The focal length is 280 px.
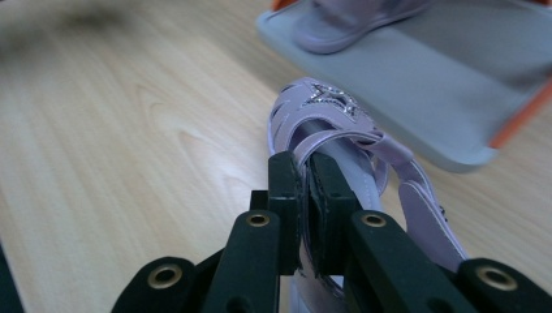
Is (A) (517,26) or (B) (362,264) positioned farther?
(A) (517,26)

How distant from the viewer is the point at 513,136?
217 millimetres

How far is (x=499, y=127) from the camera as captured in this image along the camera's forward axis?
21.1 centimetres

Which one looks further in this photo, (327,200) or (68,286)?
(68,286)

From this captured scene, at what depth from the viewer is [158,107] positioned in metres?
0.24

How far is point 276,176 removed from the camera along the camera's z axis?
8.8 centimetres

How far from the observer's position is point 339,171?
0.09 m

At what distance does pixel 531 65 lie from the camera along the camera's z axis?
0.815 ft

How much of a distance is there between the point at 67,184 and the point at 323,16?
0.827 ft

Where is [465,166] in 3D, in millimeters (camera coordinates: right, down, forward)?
(129, 7, 192)

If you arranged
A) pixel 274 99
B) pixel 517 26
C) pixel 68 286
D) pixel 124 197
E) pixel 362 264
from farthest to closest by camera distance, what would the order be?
pixel 517 26, pixel 274 99, pixel 124 197, pixel 68 286, pixel 362 264

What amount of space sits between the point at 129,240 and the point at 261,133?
0.12m

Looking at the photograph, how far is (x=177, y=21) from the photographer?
30.7 cm

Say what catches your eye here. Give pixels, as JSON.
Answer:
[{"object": "lilac sandal", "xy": [339, 123]}]

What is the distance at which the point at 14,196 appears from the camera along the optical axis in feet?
0.64

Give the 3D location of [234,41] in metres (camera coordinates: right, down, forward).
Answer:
(-0.041, -0.116, 0.286)

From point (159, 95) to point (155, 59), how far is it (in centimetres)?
5.2

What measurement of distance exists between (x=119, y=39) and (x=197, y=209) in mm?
218
